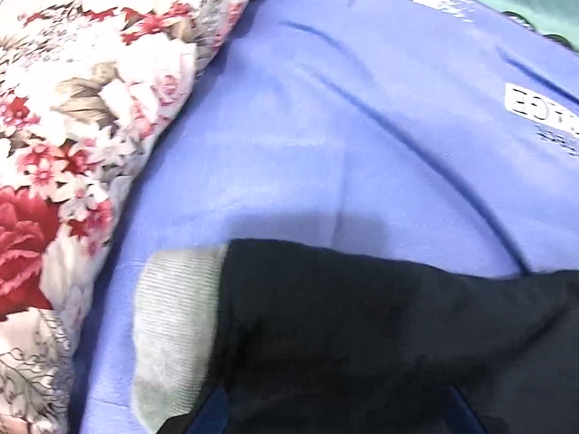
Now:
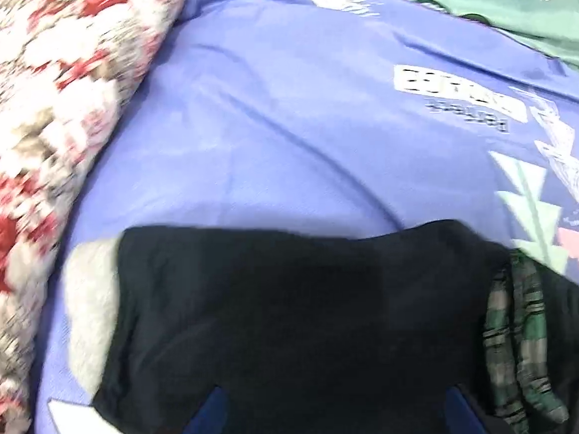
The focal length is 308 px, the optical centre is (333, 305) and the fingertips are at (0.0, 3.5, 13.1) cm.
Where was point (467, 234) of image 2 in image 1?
out of view
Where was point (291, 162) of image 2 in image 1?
[412, 175]
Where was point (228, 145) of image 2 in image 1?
[339, 143]
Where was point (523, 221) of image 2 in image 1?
out of view
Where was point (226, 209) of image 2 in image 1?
[342, 222]
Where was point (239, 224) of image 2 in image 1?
[361, 244]
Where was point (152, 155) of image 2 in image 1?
[238, 142]
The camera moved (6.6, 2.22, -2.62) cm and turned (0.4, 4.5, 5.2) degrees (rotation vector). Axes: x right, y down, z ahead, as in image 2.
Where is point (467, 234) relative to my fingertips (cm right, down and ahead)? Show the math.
In image 1: out of view, so can't triangulate
Depth ≈ 19.5 cm
Right of the camera ≈ 9.3 cm
Down from the camera ≈ -4.9 cm
From the fingertips = (right, down, depth) − fingertips = (9.3, -4.9, 19.5) − (0.0, 3.5, 13.1) = (9.3, -8.4, 6.4) cm
Between the fingers? no
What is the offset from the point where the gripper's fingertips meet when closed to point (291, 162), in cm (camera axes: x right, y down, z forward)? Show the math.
In image 1: (412, 175)
Lens distortion: too large to triangulate
Depth ≈ 22.6 cm
Right of the camera ≈ -3.3 cm
Down from the camera ≈ -11.4 cm
From the fingertips = (right, down, depth) − fingertips = (-3.3, -11.4, 22.6) − (0.0, 3.5, 13.1) = (-3.3, -14.9, 9.5) cm
Between the fingers? no
